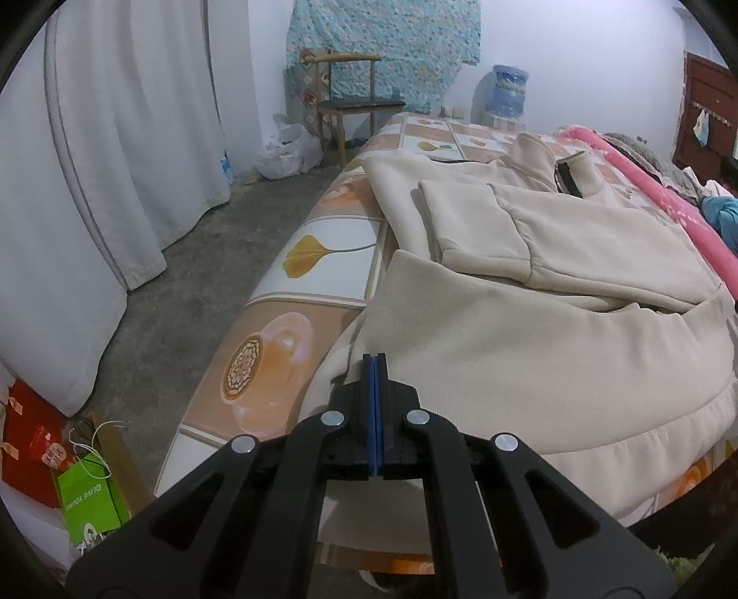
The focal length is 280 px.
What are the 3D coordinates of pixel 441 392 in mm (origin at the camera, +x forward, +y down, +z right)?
(119, 44, 31)

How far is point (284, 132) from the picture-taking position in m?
1.573

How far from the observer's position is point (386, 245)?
206 millimetres

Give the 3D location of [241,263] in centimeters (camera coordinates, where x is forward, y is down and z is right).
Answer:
(96.1, -11.2, -47.8)

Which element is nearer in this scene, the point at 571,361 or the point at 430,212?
the point at 571,361

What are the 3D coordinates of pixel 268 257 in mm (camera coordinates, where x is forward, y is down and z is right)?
(986, -136, -377)

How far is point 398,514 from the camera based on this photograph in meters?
0.084

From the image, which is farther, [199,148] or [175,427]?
[199,148]

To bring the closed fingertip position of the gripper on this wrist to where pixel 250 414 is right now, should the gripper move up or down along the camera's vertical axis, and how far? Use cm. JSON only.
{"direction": "down", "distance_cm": 2.4}

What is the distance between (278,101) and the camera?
1513 millimetres

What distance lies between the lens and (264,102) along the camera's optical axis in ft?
4.465

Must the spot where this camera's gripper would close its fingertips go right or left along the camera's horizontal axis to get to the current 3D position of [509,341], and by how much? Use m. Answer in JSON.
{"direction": "right", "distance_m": 0.072}

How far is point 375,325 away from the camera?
0.131 metres

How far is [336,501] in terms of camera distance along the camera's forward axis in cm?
8.9

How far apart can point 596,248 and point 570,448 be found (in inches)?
7.65

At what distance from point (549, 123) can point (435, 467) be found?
237.5 cm

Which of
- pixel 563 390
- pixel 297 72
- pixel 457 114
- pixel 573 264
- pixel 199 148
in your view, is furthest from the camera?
pixel 457 114

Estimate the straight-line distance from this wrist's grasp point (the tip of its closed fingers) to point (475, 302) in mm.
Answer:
63

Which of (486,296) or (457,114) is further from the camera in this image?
(457,114)

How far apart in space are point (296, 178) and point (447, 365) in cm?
158.4

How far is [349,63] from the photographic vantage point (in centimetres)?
147.5

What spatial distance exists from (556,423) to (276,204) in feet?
4.508

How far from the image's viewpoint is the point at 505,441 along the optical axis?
0.068 meters

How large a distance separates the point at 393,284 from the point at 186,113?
4.684 feet

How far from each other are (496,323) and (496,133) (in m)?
0.615

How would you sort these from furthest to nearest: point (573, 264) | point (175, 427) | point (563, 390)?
point (175, 427) → point (573, 264) → point (563, 390)

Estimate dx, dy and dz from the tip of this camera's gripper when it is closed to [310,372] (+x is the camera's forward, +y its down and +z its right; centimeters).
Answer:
(0.5, 0.4, -3.0)
